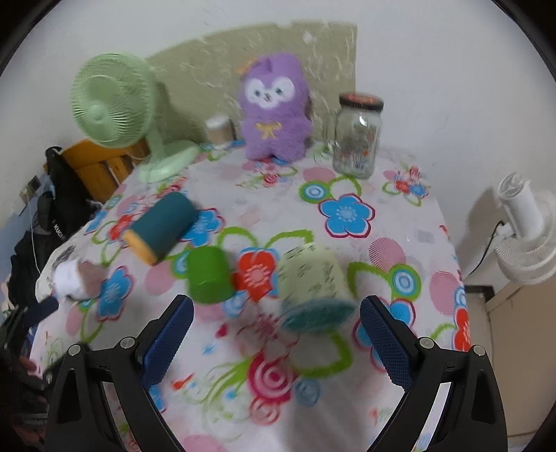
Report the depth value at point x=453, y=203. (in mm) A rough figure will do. 469
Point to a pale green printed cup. x=312, y=274
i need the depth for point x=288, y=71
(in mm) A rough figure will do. 309
